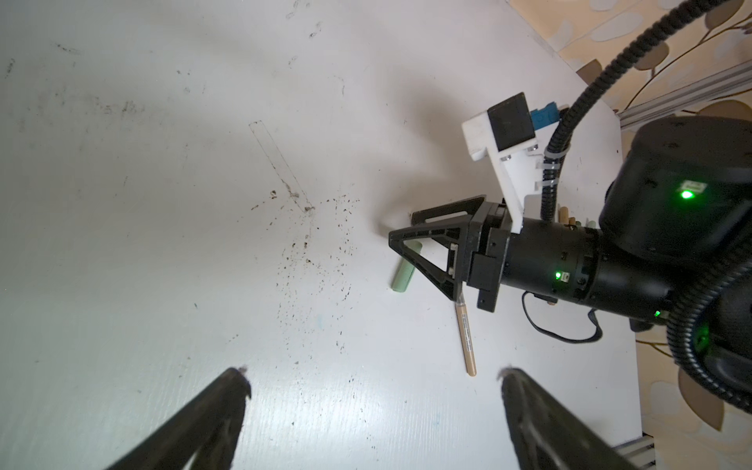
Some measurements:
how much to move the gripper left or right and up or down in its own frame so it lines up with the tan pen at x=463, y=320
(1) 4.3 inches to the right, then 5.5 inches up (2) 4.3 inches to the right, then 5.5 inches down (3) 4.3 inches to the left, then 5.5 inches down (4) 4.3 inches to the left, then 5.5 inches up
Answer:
2
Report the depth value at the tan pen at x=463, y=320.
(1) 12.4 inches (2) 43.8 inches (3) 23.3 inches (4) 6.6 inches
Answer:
1
